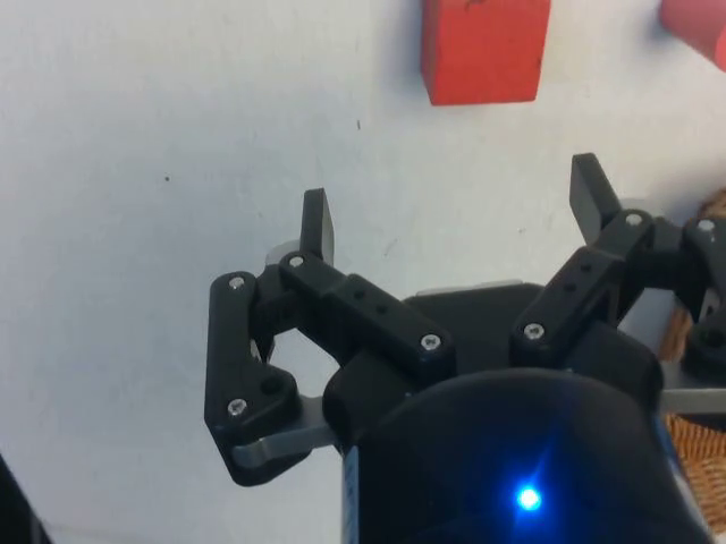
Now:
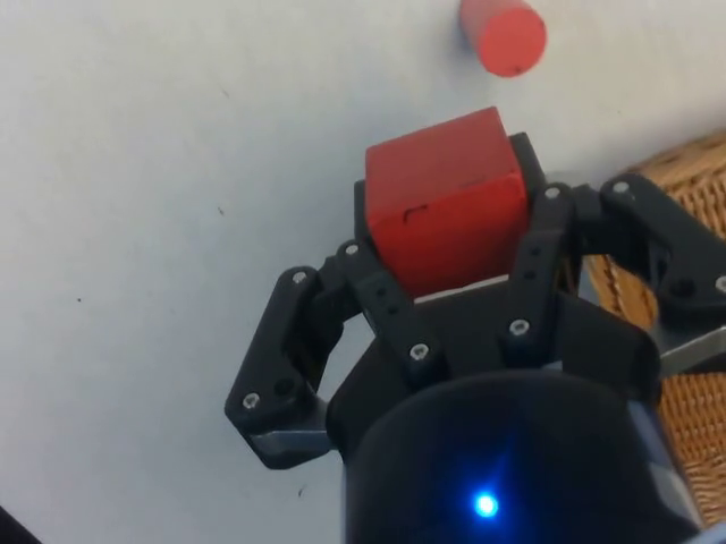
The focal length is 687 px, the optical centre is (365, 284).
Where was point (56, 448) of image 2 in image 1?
[60, 333]
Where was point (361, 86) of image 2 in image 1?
[549, 41]
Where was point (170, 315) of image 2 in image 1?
[256, 219]
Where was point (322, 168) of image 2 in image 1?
[476, 110]
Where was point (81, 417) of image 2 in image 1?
[106, 305]
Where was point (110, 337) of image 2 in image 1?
[181, 226]
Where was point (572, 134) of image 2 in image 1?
[701, 143]
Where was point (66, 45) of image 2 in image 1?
out of view
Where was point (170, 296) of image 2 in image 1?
[266, 199]
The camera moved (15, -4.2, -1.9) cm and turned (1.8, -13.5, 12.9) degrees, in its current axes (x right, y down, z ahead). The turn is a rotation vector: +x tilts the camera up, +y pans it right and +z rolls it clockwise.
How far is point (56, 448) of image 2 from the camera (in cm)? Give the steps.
Match in image 1: (60, 333)
Lens distortion: small
Without the rotation = (60, 333) rotated by (-1.8, 13.5, -12.9) degrees = (256, 396)
Parallax in x = 256 − 56 = 200 px
Pixels from centre = 256 − 365 = -109 px
Depth = (focal length × move right − pixels from centre × move ahead) / parallax = (687 × 15 − (-109) × (-1.9)) / 200 = (10305 − 207.1) / 200 = 10097.9 / 200 = 50.5 cm
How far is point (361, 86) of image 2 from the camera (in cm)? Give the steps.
Match in image 1: (549, 41)
Lens distortion: small
Without the rotation = (549, 41) rotated by (-1.8, 13.5, -12.9) degrees = (669, -11)
Parallax in x = 669 − 361 = 308 px
Pixels from centre = 669 − 365 = 304 px
Depth = (focal length × move right − pixels from centre × move ahead) / parallax = (687 × 15 − 304 × (-1.9)) / 308 = (10305 − (-577.6)) / 308 = 10882.6 / 308 = 35.3 cm
